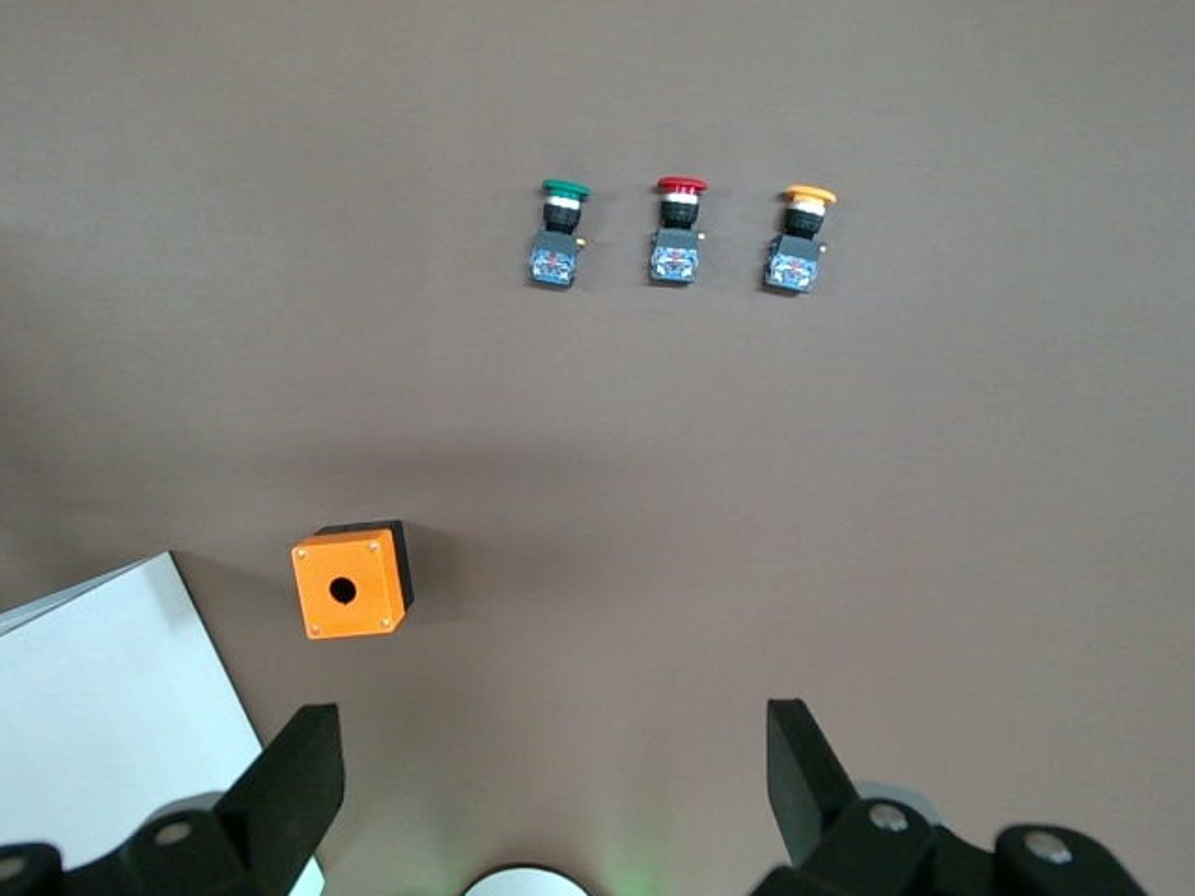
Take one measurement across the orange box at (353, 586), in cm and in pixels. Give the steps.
Physical span ≈ 8.9 cm
Endpoints: (344, 526), (361, 633)
Apparent span = sqrt((361 - 344)^2 + (633 - 526)^2) = 108 px
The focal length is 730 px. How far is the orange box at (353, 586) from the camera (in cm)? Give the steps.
Distance = focal length * physical span / apparent span = 730 * 8.9 / 108 = 60.2 cm
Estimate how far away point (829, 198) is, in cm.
55.5
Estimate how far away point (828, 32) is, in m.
0.555
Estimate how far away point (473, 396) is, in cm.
61.1
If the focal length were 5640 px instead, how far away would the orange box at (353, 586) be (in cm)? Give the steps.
Distance = focal length * physical span / apparent span = 5640 * 8.9 / 108 = 464.8 cm
